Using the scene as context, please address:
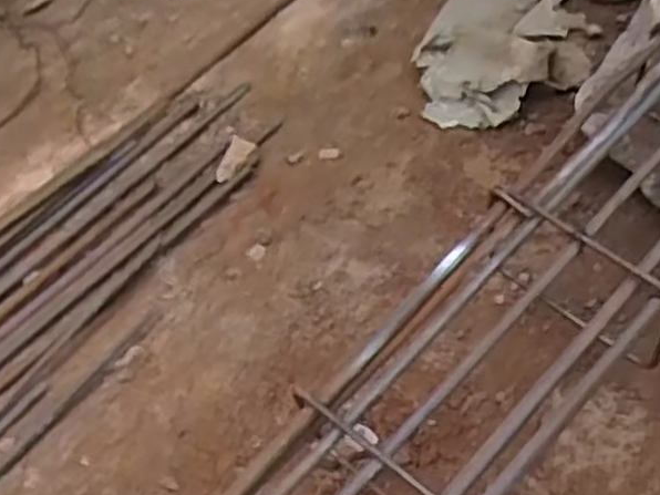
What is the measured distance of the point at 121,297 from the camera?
2.680ft

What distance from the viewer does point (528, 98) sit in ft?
2.741

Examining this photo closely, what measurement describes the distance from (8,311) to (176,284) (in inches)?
6.16

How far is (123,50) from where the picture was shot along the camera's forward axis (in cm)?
102.2

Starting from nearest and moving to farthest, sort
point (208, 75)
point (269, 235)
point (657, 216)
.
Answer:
point (657, 216) < point (269, 235) < point (208, 75)

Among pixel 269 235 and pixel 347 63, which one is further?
pixel 347 63

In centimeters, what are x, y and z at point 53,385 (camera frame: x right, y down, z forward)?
(-24.1, 12.4, 76.9)

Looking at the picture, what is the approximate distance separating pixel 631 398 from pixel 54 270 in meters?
0.560

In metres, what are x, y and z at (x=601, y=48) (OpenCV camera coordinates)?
(0.299, -0.220, 0.880)

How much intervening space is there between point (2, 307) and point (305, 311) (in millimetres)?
292

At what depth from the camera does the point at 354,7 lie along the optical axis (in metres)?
0.985

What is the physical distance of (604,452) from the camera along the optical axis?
61.3cm

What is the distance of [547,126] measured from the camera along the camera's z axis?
0.825m

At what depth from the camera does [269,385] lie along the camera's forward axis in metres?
0.715

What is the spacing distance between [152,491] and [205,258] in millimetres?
238

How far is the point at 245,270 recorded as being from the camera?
2.625 feet

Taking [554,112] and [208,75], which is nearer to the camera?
[554,112]

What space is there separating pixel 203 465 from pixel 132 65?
1.706ft

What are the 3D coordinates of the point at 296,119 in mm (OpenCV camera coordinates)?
(-33, -138, 914)

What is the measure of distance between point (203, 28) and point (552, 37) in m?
0.417

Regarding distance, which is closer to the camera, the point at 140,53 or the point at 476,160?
the point at 476,160

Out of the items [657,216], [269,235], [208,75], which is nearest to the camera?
[657,216]

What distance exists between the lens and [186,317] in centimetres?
78.5
